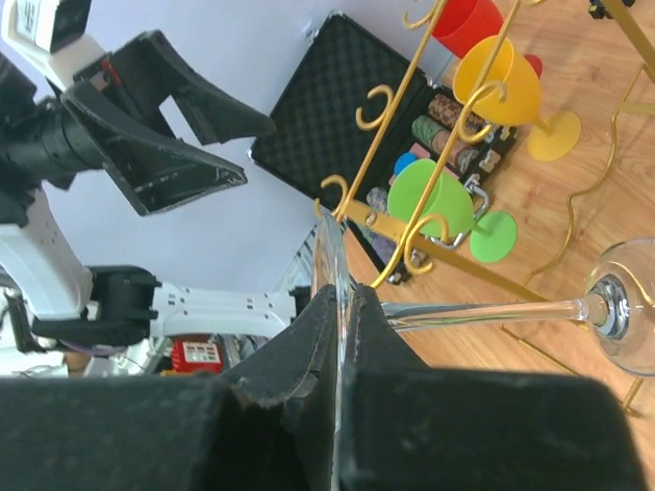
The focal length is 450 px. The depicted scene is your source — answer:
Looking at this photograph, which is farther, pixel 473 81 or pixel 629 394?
pixel 473 81

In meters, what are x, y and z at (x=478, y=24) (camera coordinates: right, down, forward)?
(0.191, -0.280, 0.547)

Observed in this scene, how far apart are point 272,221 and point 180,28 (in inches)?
15.58

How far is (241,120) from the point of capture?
390 millimetres

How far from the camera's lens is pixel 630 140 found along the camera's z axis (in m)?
0.49

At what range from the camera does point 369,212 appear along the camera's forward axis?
28.9 centimetres

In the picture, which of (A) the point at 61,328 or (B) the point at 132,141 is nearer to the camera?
(B) the point at 132,141

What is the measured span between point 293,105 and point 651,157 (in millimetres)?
553

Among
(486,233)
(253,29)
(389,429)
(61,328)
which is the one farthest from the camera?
(253,29)

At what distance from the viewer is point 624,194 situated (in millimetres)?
480

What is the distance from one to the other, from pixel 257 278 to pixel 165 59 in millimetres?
687

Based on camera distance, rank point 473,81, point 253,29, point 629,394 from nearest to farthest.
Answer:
point 629,394 → point 473,81 → point 253,29

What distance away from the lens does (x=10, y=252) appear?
465mm

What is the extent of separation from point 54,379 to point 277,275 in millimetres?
1002

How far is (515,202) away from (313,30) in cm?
45.2

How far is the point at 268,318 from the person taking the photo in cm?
65.0

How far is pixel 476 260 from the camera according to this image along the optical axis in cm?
61.7

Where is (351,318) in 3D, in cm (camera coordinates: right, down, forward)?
(0.6, 1.8, 11.1)

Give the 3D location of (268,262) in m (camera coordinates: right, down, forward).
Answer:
(-0.130, 0.038, 1.005)

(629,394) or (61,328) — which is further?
(61,328)

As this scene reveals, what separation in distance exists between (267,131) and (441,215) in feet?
0.69

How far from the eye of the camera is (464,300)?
614 millimetres

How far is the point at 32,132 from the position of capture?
0.36 m
